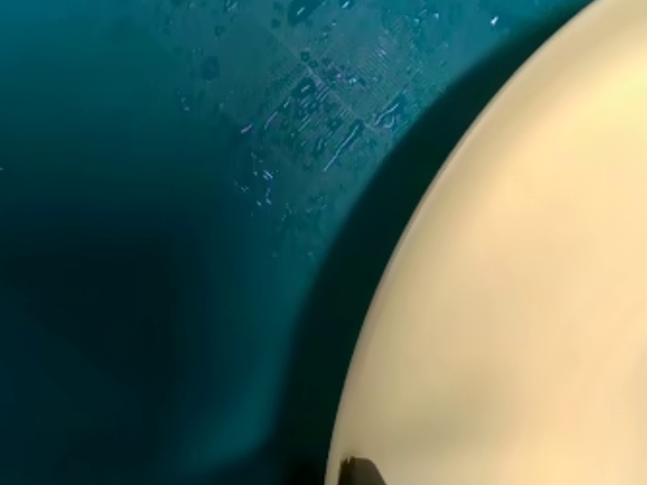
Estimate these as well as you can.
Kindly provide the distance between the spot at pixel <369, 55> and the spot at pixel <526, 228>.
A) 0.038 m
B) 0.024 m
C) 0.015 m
A

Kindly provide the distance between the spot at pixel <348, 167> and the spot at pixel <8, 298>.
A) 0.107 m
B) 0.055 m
B

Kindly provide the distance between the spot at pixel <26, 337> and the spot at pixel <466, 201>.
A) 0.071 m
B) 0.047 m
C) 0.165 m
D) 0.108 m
A

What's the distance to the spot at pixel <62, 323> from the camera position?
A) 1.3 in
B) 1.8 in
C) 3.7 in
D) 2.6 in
C

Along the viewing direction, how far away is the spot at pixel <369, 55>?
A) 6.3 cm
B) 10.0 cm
B

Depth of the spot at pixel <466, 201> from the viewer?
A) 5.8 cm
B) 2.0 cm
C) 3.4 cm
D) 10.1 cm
D

